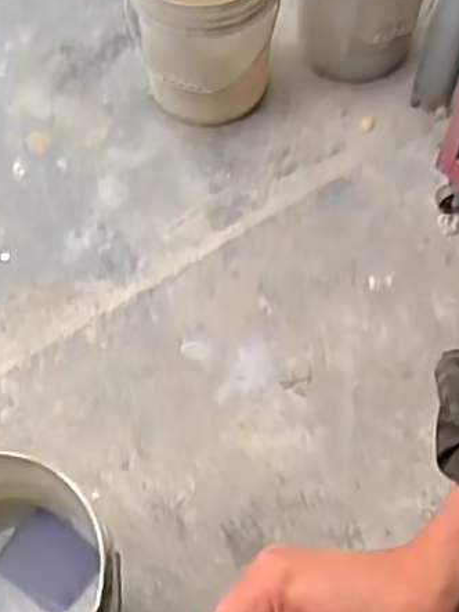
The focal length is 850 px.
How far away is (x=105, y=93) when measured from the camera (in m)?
1.765

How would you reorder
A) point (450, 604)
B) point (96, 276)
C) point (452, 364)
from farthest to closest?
point (96, 276)
point (452, 364)
point (450, 604)

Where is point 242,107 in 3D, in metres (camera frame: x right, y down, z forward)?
(0.026, -0.410, 1.727)

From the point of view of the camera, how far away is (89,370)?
1.498m

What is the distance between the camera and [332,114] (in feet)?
5.711

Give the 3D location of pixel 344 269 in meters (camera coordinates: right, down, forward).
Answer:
(0.209, -0.070, 1.561)

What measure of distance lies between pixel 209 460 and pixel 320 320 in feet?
1.025

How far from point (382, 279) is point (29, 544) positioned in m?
0.772

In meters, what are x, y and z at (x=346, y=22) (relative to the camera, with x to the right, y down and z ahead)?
(0.235, -0.571, 1.687)

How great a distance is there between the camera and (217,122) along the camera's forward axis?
1.730 m

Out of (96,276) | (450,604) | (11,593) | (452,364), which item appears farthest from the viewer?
(96,276)

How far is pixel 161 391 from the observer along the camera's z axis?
1432mm

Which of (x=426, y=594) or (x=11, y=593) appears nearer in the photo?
(x=426, y=594)

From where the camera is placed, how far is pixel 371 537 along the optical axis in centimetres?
133.4

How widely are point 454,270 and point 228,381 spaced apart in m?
0.488

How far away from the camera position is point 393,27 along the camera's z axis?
66.28 inches

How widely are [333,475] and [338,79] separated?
2.756ft

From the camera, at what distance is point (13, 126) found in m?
1.699

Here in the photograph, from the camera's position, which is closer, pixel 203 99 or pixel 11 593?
pixel 11 593

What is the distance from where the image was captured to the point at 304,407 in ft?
4.799

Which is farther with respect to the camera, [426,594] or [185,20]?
[185,20]

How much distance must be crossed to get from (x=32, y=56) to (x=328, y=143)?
2.153ft

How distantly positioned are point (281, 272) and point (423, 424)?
360 millimetres
